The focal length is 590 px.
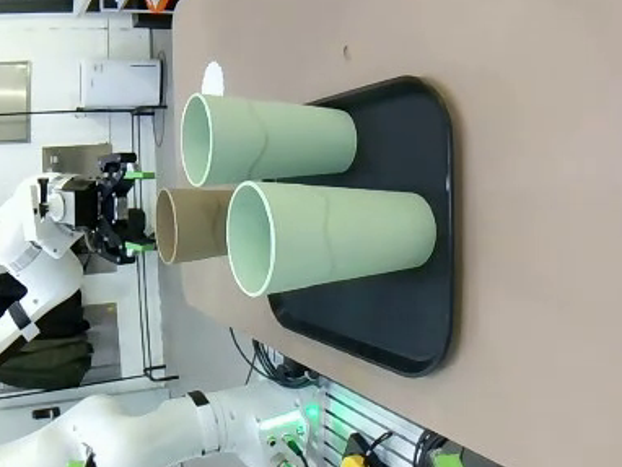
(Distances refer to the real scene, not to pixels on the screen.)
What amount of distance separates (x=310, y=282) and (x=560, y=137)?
21.1 cm

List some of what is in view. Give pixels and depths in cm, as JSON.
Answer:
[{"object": "tray", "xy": [424, 296], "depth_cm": 51.2}]

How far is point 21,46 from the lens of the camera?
3712 mm

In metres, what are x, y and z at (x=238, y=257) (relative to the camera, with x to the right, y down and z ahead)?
(-0.059, 0.020, 0.478)

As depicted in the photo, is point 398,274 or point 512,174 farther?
point 398,274

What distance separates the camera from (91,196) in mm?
770

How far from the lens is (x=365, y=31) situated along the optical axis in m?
0.561

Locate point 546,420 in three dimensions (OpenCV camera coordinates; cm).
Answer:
(17.4, 13.1, 39.3)

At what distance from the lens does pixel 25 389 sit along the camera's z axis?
3636mm

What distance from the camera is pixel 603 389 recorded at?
0.351m

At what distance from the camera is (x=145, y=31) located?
404.0cm

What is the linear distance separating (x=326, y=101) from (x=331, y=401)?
52.1 cm

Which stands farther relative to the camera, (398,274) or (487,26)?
(398,274)

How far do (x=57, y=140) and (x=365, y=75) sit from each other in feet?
12.301

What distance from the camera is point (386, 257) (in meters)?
0.473

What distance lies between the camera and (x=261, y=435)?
94.7 centimetres

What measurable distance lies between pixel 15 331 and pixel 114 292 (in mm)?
3143

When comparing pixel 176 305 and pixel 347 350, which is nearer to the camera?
pixel 347 350
